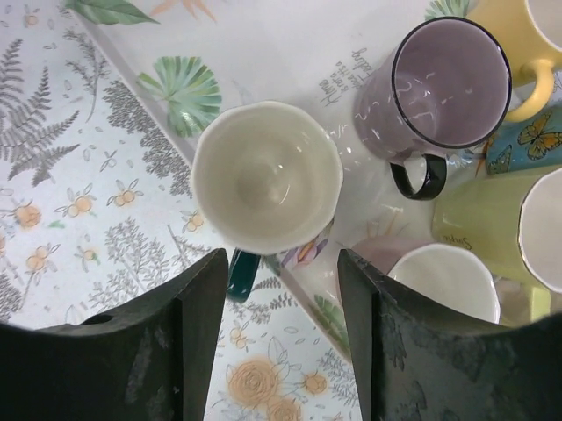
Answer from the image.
Query: If the arm swaps the places of the teal mug at (529, 144) and the mauve-grey mug at (437, 96), which way does the mauve-grey mug at (437, 96) travel in the image, left or right?
Result: right
Query: Which half of the picture would contain the part of the leaf-print tray at (196, 59), right or left, after a flip that keeps the left and right edges where they are?
Result: left
Query: For a person standing where the camera is and facing the same way, which hand, left or right, is nearer to the teal mug at (529, 144)?
Result: right
Query: Turning the photo 90 degrees so its left edge becomes the bottom, would the mauve-grey mug at (437, 96) be above or below the gripper?
Result: above
